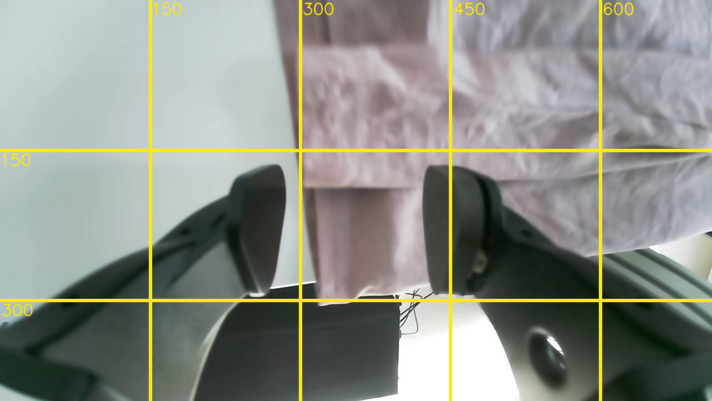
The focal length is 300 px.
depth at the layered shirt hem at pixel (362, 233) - 18 centimeters
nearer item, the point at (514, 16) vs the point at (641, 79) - the point at (514, 16)
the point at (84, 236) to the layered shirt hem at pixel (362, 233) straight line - 15 centimeters
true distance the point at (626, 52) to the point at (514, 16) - 7 centimeters
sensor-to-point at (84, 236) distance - 17 centimeters
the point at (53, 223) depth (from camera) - 16 centimeters
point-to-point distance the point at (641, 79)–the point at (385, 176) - 16 centimeters
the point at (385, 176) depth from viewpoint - 16 centimeters
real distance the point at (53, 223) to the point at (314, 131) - 15 centimeters
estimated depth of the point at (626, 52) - 17 centimeters
